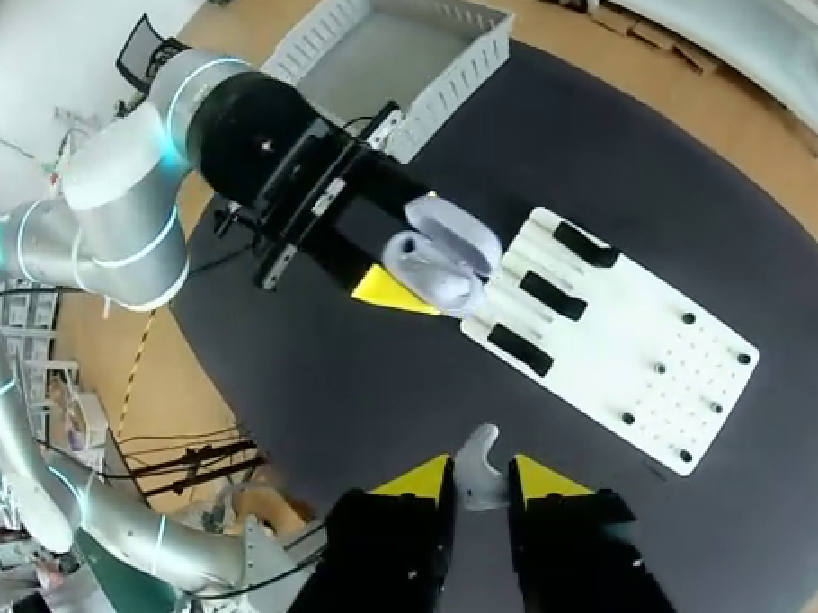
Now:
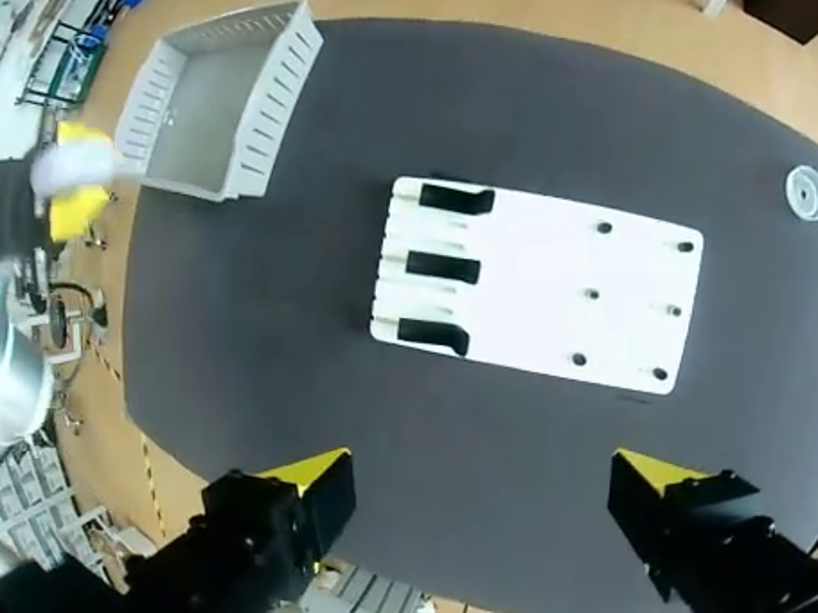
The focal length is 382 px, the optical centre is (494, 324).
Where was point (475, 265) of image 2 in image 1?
[581, 305]
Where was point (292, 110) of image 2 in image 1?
[461, 103]
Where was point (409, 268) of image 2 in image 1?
[522, 284]
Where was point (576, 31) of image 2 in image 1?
[702, 135]
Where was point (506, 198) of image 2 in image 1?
[623, 262]
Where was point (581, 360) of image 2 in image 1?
[629, 420]
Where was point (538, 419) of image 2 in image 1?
[571, 457]
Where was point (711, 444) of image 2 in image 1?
[700, 534]
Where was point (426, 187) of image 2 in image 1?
[563, 225]
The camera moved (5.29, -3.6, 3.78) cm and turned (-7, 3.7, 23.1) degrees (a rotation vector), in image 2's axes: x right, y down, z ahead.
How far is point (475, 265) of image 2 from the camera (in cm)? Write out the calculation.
Match in image 1: (581, 305)
Lens distortion: small
Without the rotation = (581, 305) rotated by (7, -3.7, -23.1) degrees = (534, 231)
Disparity in x = 534 - 475 = 59 px
Pixels from centre = 534 - 494 = 40 px
Depth = (focal length · move right - pixels from centre · move ahead) / disparity = (382 · 5.29 - 40 · 3.78) / 59 = (2020.78 - 151.2) / 59 = 1869.58 / 59 = 31.7 cm
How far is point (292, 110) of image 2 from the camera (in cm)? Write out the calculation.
Match in image 1: (461, 103)
Lens distortion: too large to triangulate
Depth by eye ≈ 34.4 cm
